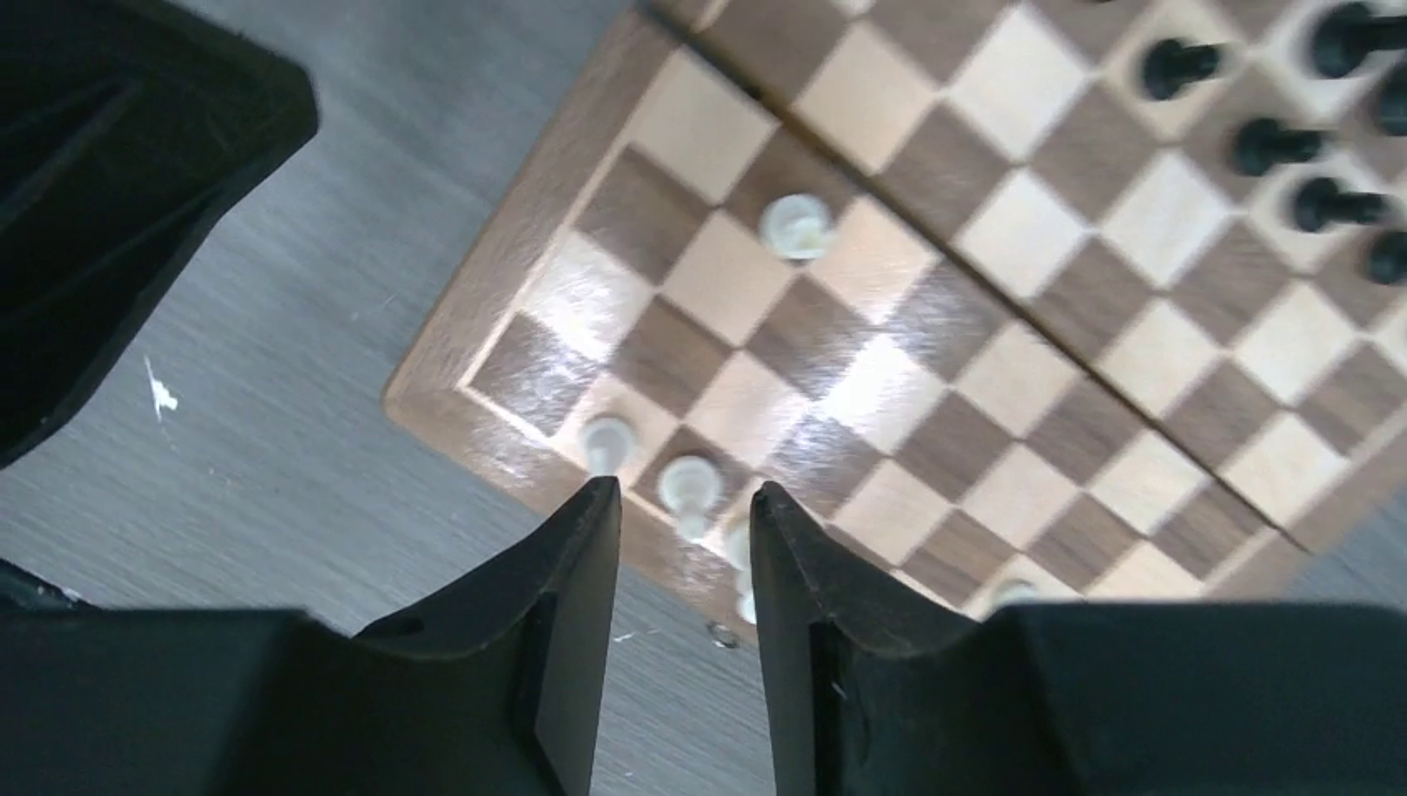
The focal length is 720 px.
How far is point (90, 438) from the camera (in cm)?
25.8
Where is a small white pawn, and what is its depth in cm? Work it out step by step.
Location: (691, 480)
Edge pixels: (658, 485), (712, 506)
Apparent span = √((712 − 658)² + (506 − 485)²) = 58 px
Real span ≈ 2.0 cm
Depth = focal length × real span ÷ apparent span = 720 × 2.0 ÷ 58 = 24.8 cm
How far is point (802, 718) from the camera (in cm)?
7.8
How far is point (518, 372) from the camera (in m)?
0.223
